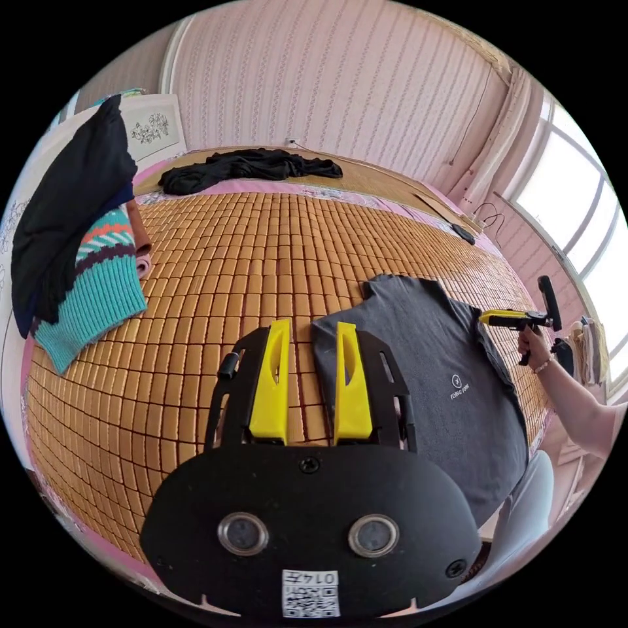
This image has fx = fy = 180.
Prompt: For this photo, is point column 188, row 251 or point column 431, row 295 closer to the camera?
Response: Point column 188, row 251

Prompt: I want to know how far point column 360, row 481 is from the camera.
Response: 4.0 centimeters

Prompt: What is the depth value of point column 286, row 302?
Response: 28.7 centimeters

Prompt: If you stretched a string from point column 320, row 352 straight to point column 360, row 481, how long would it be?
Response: 20.8 centimeters

